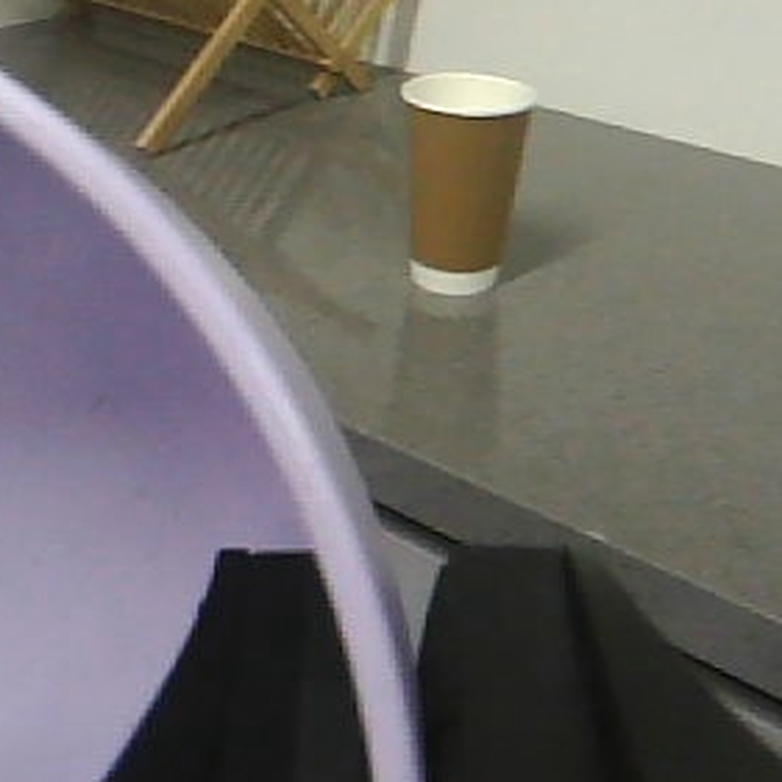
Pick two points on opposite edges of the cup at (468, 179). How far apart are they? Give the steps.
Actual span ≈ 15.2 cm
Endpoints: (468, 73), (468, 293)
Apparent span = 293 - 73 = 220 px
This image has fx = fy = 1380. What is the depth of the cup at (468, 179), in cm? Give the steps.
Distance = focal length · actual span / apparent span = 1380 · 15.2 / 220 = 95.3 cm
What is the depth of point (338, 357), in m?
0.84
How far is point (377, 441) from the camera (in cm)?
75.3
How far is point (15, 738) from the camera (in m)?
0.16
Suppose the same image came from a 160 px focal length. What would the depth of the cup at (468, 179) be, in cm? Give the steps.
Distance = focal length · actual span / apparent span = 160 · 15.2 / 220 = 11.1 cm
